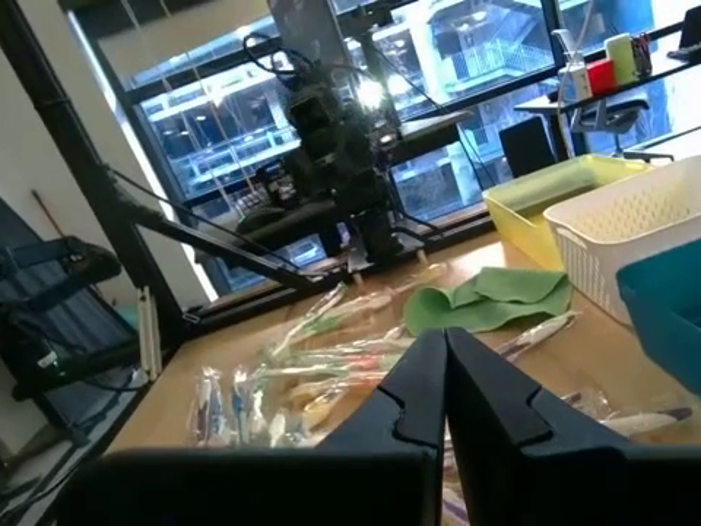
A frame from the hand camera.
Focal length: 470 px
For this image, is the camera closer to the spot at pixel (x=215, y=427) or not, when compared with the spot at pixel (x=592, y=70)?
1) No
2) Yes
2)
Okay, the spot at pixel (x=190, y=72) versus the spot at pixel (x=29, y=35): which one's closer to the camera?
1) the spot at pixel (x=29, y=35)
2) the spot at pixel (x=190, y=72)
1)
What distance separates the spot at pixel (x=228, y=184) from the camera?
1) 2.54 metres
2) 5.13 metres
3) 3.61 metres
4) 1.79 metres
3)
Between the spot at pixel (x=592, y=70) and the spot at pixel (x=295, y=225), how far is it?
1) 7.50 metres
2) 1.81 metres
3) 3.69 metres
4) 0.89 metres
2)
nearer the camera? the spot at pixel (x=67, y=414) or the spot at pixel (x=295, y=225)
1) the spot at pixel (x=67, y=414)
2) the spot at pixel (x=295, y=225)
2)
